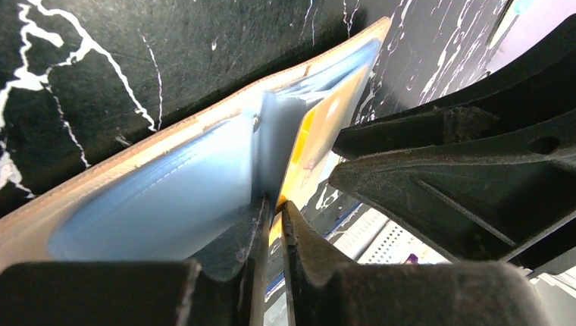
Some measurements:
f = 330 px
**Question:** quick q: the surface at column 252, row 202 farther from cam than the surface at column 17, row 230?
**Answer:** Yes.

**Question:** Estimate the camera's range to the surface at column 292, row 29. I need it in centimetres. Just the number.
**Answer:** 10.5

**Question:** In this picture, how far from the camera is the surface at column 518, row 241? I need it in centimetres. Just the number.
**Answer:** 13.8

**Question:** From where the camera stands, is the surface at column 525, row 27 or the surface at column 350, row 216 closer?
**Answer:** surface at column 350, row 216

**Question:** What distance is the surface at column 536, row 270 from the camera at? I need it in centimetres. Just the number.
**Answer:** 14.4

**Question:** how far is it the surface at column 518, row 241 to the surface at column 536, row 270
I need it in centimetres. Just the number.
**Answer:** 2.0

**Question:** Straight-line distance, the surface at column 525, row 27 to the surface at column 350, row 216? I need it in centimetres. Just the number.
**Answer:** 50.1

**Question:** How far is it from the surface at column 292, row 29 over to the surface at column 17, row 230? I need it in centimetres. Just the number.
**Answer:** 9.0

